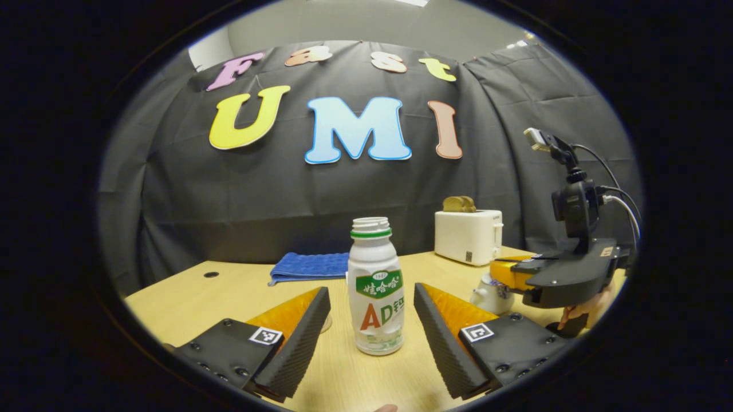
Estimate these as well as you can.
the spot at pixel x=368, y=250 distance to camera: 16.3 cm
the spot at pixel x=253, y=123 depth (from camera): 53.3 cm
which farther the spot at pixel x=460, y=156 or the spot at pixel x=330, y=139: the spot at pixel x=460, y=156
the spot at pixel x=312, y=249 distance from lens: 59.0 cm
distance from camera to the spot at pixel x=345, y=180: 59.8 cm
the spot at pixel x=425, y=194 range from camera: 64.8 cm
